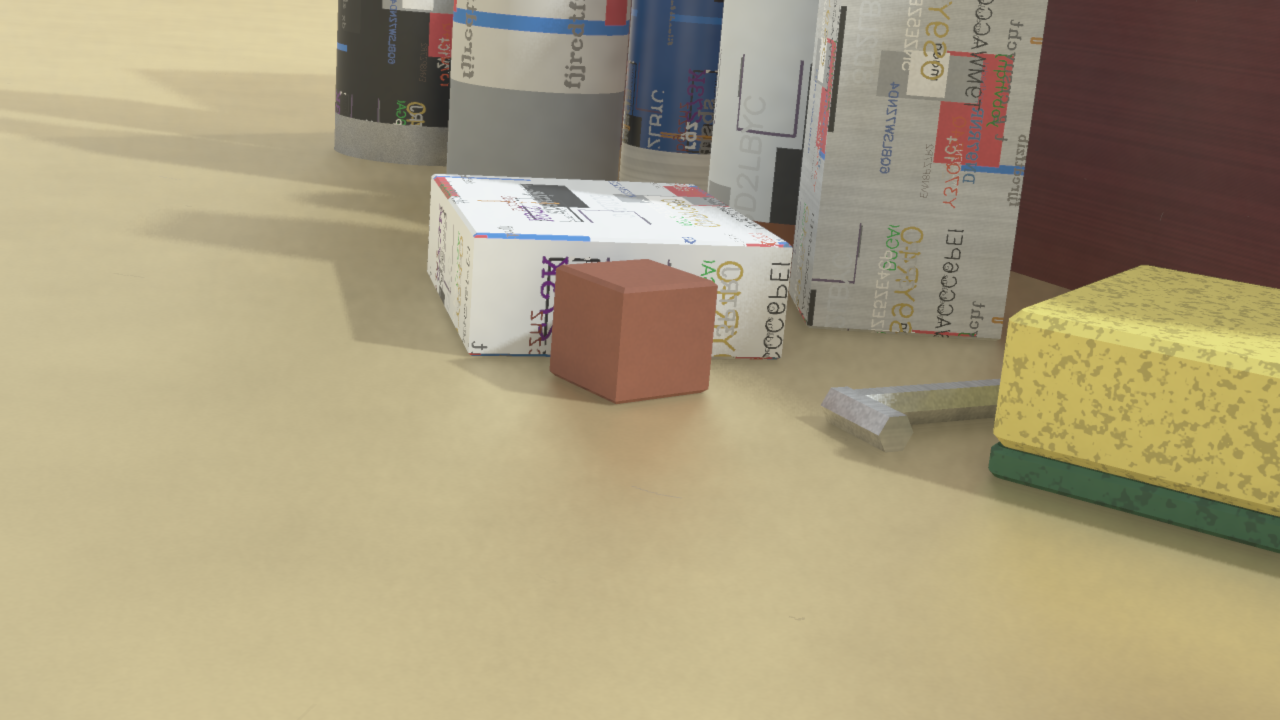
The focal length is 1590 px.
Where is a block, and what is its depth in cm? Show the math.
Pixel: (632, 329)
Opposite edges: (552, 326), (712, 336)
Span in the image = √((712 − 552)² + (336 − 326)²) = 160 px
Physical span ≈ 3.4 cm
Distance = focal length × physical span ÷ span in the image = 1590 × 3.4 ÷ 160 = 33.8 cm
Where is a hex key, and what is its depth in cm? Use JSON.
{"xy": [919, 402], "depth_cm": 32.3}
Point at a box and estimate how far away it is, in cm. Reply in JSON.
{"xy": [579, 222], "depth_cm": 36.6}
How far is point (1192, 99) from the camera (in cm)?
43.2
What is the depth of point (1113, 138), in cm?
45.7
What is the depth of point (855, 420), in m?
0.31
